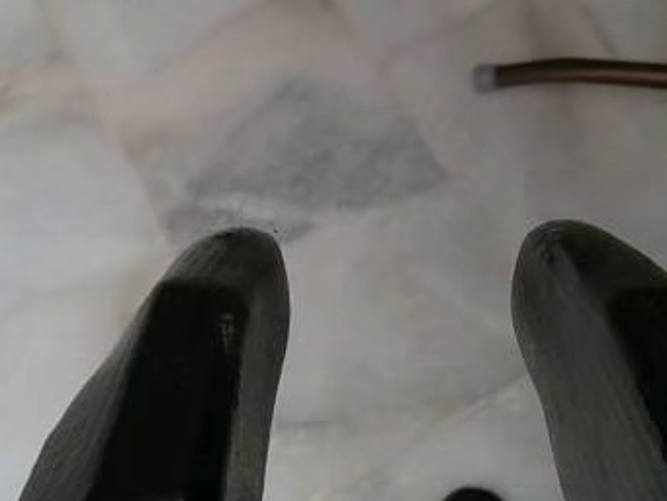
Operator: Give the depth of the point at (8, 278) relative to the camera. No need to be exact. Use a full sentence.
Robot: The point at (8, 278) sits 758 mm from the camera.
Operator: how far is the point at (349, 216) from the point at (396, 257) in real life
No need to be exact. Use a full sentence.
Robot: The point at (396, 257) and the point at (349, 216) are 60 mm apart.
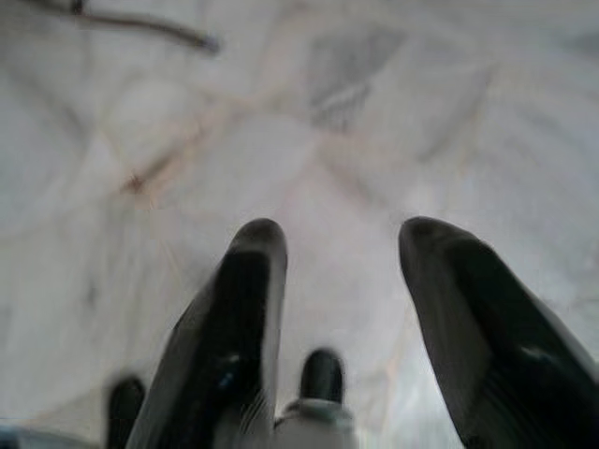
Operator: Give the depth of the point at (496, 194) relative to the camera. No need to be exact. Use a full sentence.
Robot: The point at (496, 194) sits 718 mm from the camera.
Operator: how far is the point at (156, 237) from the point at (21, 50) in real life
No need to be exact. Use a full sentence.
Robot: The point at (21, 50) and the point at (156, 237) are 548 mm apart.
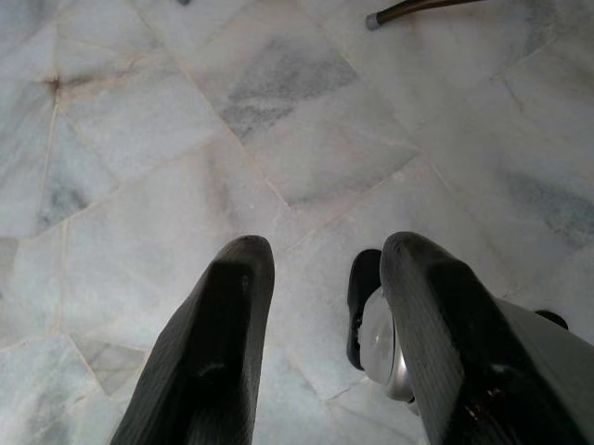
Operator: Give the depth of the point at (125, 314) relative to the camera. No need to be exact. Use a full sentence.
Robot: The point at (125, 314) sits 703 mm from the camera.
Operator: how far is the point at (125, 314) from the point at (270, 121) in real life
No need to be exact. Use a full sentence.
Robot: The point at (270, 121) and the point at (125, 314) are 455 mm apart.
